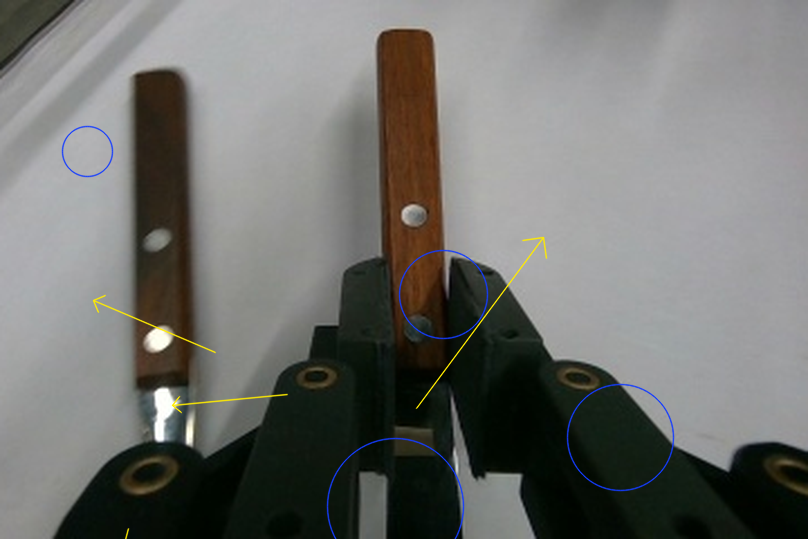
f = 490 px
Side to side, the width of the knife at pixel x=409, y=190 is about 0.5 inches.
